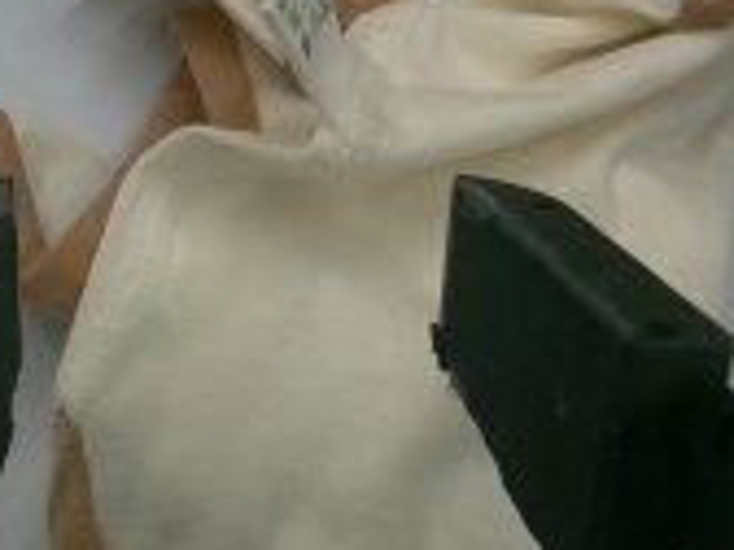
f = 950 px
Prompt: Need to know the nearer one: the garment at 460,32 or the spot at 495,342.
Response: the spot at 495,342

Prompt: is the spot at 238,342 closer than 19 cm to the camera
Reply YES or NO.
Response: YES

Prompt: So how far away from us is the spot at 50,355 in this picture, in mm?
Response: 149 mm

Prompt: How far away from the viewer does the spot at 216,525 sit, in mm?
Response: 100 mm

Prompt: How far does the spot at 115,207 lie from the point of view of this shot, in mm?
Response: 119 mm

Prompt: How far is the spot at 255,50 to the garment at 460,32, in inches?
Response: 1.4 in

